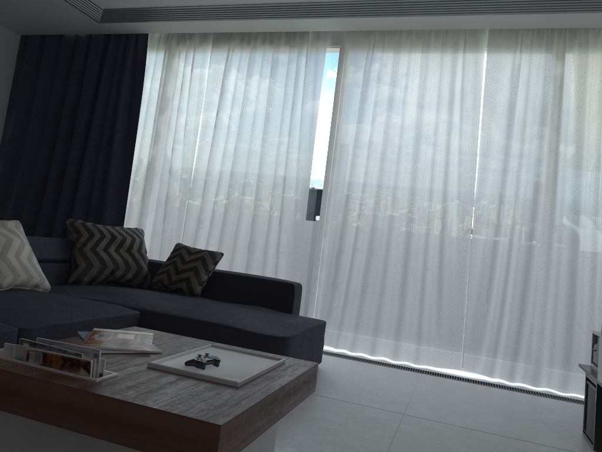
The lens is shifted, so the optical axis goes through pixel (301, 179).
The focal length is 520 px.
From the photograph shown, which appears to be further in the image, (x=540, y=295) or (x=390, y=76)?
(x=390, y=76)

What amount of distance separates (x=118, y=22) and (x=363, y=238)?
292 centimetres

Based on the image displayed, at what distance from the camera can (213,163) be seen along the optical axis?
457 cm

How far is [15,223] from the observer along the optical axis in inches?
120

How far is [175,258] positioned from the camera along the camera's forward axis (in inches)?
147

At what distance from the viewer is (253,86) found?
4.61 metres

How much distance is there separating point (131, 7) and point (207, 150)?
4.45 feet

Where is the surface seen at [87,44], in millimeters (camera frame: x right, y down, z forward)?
(-2126, -1343, 5166)

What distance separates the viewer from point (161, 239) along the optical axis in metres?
4.59

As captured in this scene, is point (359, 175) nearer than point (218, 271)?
No

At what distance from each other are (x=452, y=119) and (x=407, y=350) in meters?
1.76

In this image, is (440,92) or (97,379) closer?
(97,379)

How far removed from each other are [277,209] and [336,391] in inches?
72.1

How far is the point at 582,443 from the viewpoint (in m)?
2.46

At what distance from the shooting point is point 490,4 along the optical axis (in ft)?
11.7

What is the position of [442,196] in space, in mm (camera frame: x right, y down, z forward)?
(1058, 124, 3868)

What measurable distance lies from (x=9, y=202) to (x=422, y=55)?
4190 mm

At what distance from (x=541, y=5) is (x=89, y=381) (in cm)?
348

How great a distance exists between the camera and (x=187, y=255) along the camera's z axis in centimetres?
372

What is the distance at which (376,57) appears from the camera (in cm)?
427

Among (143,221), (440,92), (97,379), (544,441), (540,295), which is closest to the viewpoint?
(97,379)

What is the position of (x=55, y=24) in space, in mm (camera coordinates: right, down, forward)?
(-2351, -1485, 4974)

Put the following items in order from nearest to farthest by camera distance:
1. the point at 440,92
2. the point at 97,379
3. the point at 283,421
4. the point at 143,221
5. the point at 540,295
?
1. the point at 97,379
2. the point at 283,421
3. the point at 540,295
4. the point at 440,92
5. the point at 143,221
